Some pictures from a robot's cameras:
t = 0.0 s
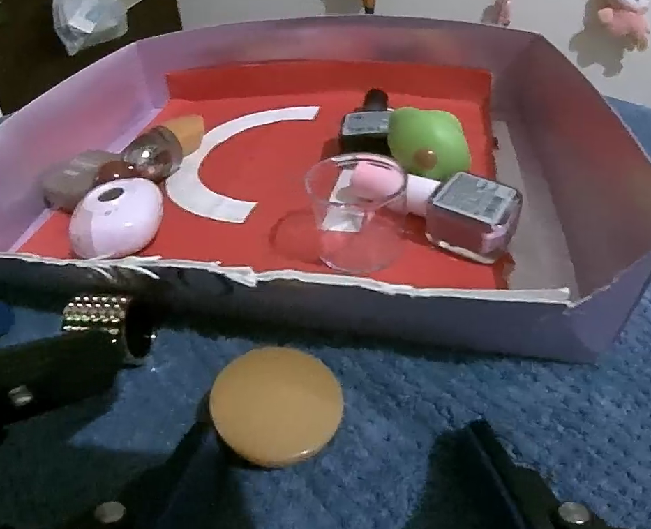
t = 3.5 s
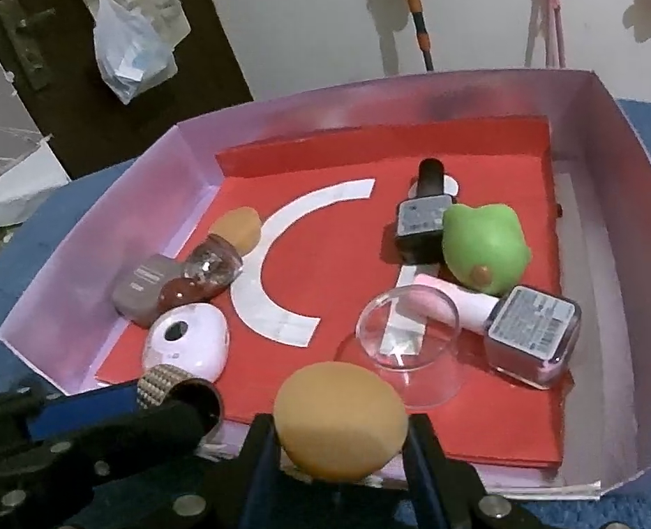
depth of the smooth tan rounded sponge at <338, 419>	11 centimeters
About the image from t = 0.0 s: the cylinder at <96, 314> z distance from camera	14 centimeters
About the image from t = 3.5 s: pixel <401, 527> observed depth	13 centimeters
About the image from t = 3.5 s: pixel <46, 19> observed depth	73 centimeters
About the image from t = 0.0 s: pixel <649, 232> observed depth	10 centimeters
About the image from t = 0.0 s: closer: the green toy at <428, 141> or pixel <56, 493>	Pixel <56, 493>
